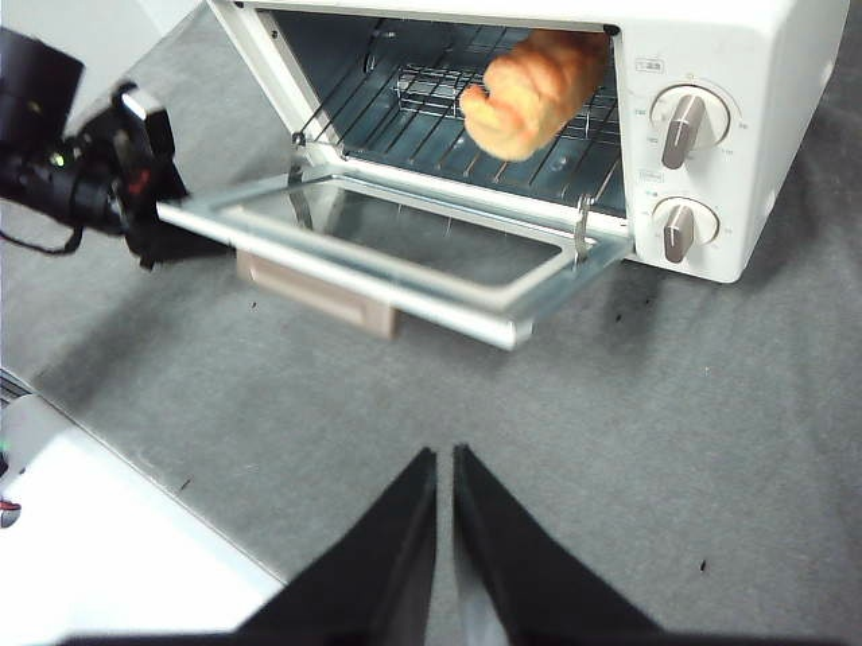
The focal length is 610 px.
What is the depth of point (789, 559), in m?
0.313
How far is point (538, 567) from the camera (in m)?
0.077
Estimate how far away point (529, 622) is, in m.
0.066
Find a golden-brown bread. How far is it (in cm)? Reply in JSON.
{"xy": [531, 88], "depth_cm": 37.0}
